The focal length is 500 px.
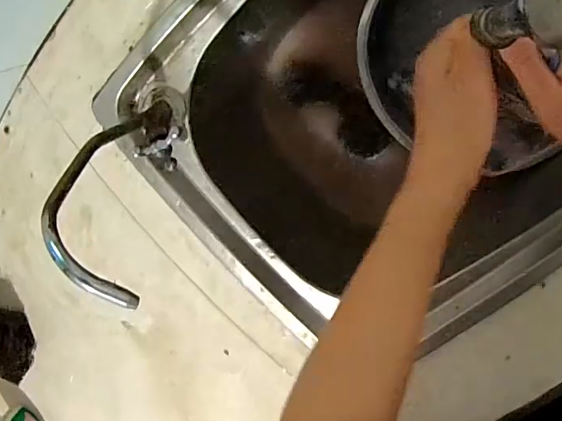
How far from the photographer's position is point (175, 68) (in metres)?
0.41

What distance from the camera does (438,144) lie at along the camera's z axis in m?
0.28

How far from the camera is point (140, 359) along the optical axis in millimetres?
517

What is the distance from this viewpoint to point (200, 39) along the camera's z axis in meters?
0.39

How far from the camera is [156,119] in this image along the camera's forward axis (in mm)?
415
